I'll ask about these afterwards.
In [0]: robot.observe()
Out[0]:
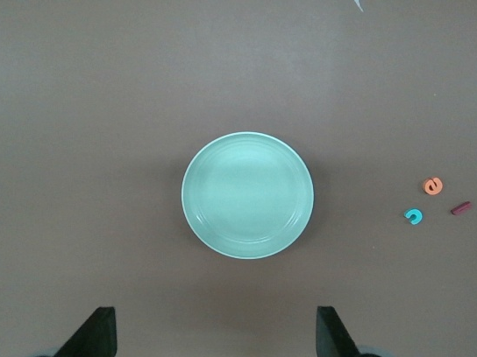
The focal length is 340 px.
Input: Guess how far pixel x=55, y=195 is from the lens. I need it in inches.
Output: Maybe 21.8 in.
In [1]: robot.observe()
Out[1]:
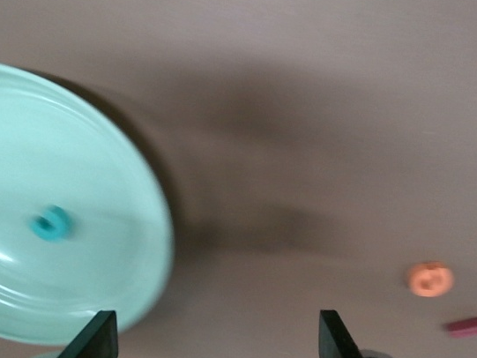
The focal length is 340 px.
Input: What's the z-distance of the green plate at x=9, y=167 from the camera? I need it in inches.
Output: Somewhere near 8.7 in.
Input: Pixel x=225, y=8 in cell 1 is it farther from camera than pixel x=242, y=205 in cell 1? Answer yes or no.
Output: no
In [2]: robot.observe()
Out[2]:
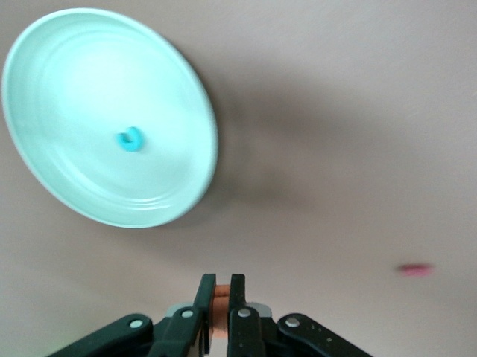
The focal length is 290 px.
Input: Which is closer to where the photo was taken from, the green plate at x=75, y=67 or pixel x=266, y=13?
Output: Pixel x=266, y=13 is in front.
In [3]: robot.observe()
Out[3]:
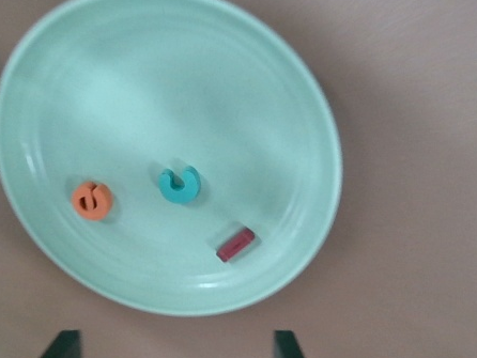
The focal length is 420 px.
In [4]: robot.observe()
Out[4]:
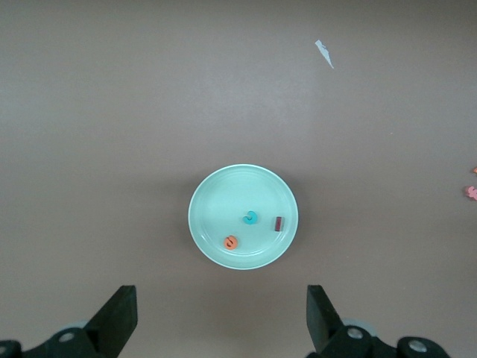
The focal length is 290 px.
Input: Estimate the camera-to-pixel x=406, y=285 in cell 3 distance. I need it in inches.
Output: Close to 10.7 in.
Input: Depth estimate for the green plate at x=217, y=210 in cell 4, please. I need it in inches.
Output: The depth is 21.3 in.
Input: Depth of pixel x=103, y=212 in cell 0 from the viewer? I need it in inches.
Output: The depth is 21.8 in.
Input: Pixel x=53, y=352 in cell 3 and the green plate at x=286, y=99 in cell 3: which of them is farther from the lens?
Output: The green plate at x=286, y=99 in cell 3 is more distant.
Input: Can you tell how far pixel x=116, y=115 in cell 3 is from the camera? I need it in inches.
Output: Approximately 9.4 in.
